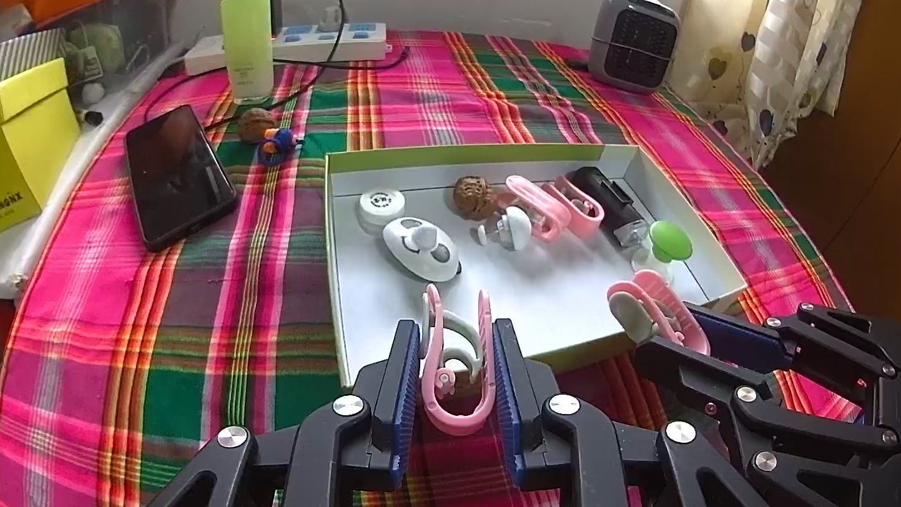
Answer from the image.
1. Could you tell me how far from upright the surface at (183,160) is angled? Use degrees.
87°
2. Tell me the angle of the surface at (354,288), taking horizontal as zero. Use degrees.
1°
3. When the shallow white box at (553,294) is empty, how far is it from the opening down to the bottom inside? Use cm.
3.2 cm
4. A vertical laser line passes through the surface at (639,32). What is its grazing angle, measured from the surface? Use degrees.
3°
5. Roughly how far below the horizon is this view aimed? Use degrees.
50°
